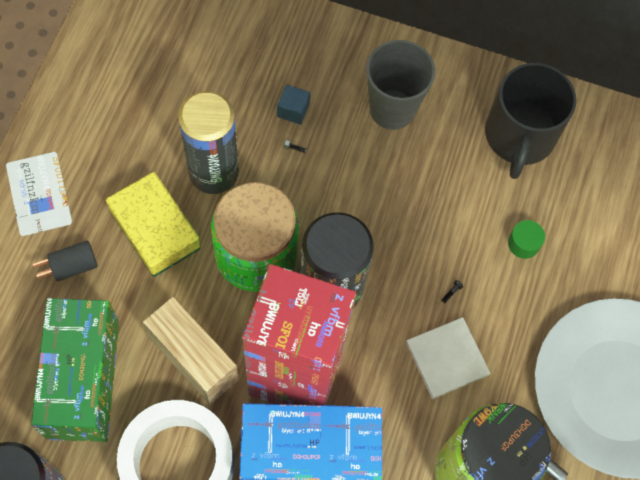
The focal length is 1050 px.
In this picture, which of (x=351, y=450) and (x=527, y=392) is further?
(x=527, y=392)

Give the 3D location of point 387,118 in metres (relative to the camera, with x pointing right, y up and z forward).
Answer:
(0.072, 0.129, 1.119)

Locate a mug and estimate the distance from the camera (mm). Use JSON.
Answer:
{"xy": [532, 107], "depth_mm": 1161}

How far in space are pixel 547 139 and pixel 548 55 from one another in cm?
35.7

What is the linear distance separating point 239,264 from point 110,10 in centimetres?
37.5

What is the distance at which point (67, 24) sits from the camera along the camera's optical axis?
1.181 m

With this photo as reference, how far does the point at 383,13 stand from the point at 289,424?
0.700 m

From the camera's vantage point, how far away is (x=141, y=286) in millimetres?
1073

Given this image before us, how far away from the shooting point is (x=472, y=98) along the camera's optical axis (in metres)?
1.167

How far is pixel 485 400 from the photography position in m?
1.045

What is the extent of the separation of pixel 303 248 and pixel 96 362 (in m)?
0.217

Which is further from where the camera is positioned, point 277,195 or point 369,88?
point 369,88

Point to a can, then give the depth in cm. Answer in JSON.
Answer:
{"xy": [338, 251], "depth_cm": 96.5}

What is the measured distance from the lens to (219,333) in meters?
1.059

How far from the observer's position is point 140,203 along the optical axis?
107.1 centimetres

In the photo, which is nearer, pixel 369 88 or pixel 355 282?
pixel 355 282

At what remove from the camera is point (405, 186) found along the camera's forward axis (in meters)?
1.125

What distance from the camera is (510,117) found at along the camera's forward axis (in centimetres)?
107.0

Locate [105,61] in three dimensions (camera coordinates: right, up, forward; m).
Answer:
(-0.237, 0.197, 1.166)
